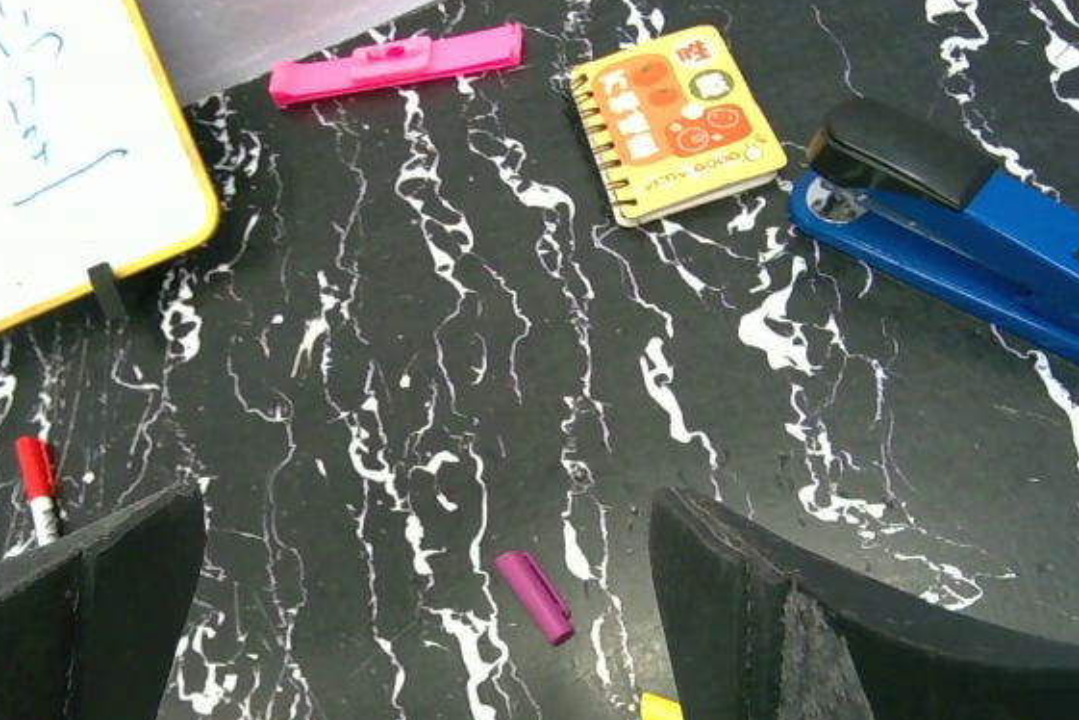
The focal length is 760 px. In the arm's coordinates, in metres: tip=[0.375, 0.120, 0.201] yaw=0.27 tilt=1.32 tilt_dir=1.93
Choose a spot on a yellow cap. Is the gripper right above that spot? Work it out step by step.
Yellow cap: at (660, 715)
Where the gripper would land: (586, 631)
Error right in the picture ≈ 0.027 m
Error up in the picture ≈ -0.033 m
Picture right, in the arm's axes = (cos(yaw), sin(yaw)) = (cos(0.27), sin(0.27)) = (0.964, 0.267)
Picture up, in the arm's axes = (-sin(yaw), cos(yaw)) = (-0.267, 0.964)
Move = error right × picture right + error up × picture up = 0.027 × (0.964, 0.267) + (-0.033) × (-0.267, 0.964) = (0.035, -0.025) m
Goal = tip + move = (0.375, 0.120) + (0.035, -0.025) = (0.410, 0.095) m
Distance to move = √(0.035² + (-0.025)²) = 0.043 m
Lined up (within 0.02 m)? 0.043 ≥ 0.02, so no
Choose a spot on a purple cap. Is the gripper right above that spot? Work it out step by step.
Purple cap: at (514, 563)
Where the gripper would land: (586, 631)
Error right in the picture ≈ -0.026 m
Error up in the picture ≈ 0.028 m
Picture right, in the arm's axes = (cos(yaw), sin(yaw)) = (cos(0.27), sin(0.27)) = (0.964, 0.267)
Picture up, in the arm's axes = (-sin(yaw), cos(yaw)) = (-0.267, 0.964)
Move = error right × picture right + error up × picture up = -0.026 × (0.964, 0.267) + 0.028 × (-0.267, 0.964) = (-0.033, 0.020) m
Goal = tip + move = (0.375, 0.120) + (-0.033, 0.020) = (0.342, 0.140) m
Distance to move = √((-0.033)² + 0.020²) = 0.039 m
Lined up (within 0.02 m)? 0.039 ≥ 0.02, so no
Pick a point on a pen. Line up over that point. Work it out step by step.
Pen: at (31, 447)
Where the gripper would land: (586, 631)
Error right in the picture ≈ -0.302 m
Error up in the picture ≈ 0.114 m
Picture right, in the arm's axes = (cos(yaw), sin(yaw)) = (cos(0.27), sin(0.27)) = (0.964, 0.267)
Picture up, in the arm's axes = (-sin(yaw), cos(yaw)) = (-0.267, 0.964)
Move = error right × picture right + error up × picture up = -0.302 × (0.964, 0.267) + 0.114 × (-0.267, 0.964) = (-0.322, 0.029) m
Goal = tip + move = (0.375, 0.120) + (-0.322, 0.029) = (0.053, 0.149) m
Distance to move = √((-0.322)² + 0.029²) = 0.323 m
Lined up before the move (within 0.02 m)? 0.323 ≥ 0.02, so no
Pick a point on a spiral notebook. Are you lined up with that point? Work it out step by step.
Spiral notebook: at (677, 128)
Where the gripper would land: (586, 631)
Error right in the picture ≈ 0.068 m
Error up in the picture ≈ 0.237 m
Picture right, in the arm's axes = (cos(yaw), sin(yaw)) = (cos(0.27), sin(0.27)) = (0.964, 0.267)
Picture up, in the arm's axes = (-sin(yaw), cos(yaw)) = (-0.267, 0.964)
Move = error right × picture right + error up × picture up = 0.068 × (0.964, 0.267) + 0.237 × (-0.267, 0.964) = (0.002, 0.247) m
Goal = tip + move = (0.375, 0.120) + (0.002, 0.247) = (0.377, 0.367) m
Distance to move = √(0.002² + 0.247²) = 0.247 m
Lined up (within 0.02 m)? 0.247 ≥ 0.02, so no
